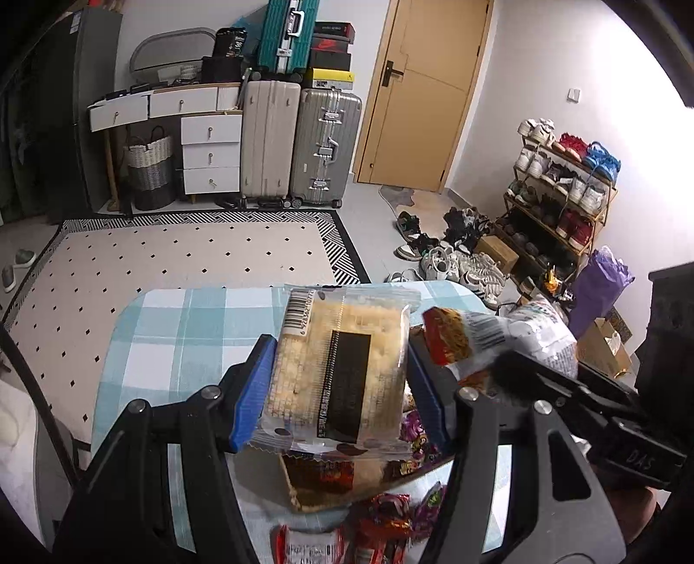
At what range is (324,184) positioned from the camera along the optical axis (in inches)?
60.99

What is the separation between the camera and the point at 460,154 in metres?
2.149

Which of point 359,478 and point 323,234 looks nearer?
point 359,478

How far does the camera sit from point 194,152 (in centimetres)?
123.0

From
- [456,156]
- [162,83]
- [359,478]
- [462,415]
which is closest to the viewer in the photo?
[462,415]

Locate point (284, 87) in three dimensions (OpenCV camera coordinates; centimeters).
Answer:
(-28.5, -95.7, 112.1)

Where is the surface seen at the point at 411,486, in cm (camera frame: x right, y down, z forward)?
(8.7, 25.6, 23.3)

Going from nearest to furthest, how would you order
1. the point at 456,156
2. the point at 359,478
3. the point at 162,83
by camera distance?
the point at 359,478, the point at 162,83, the point at 456,156

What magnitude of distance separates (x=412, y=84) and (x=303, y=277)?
172.9 centimetres

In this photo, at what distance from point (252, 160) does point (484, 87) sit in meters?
2.077

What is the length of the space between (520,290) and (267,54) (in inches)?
77.03

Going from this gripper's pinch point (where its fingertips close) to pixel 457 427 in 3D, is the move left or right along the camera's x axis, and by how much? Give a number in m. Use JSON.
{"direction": "right", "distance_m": 0.035}

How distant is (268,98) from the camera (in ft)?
3.741

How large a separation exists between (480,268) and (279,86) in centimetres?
143.7

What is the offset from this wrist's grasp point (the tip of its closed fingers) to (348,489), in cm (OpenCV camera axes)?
(1.0, 20.0, 8.8)

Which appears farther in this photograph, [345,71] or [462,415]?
[345,71]

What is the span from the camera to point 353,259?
1.316m

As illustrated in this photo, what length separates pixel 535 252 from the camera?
127.2 centimetres

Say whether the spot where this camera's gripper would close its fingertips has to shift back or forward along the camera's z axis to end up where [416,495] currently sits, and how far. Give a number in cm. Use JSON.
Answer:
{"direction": "forward", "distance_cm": 9.3}

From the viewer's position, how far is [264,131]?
1.257m

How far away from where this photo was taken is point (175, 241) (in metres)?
1.178

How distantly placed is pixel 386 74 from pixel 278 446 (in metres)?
2.164

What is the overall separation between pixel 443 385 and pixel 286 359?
2.66 inches

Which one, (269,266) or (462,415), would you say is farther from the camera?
(269,266)

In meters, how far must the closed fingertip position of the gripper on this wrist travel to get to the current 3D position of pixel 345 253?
1.215

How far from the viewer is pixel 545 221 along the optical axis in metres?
1.182

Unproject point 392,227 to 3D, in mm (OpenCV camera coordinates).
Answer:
(334, -286, 1648)
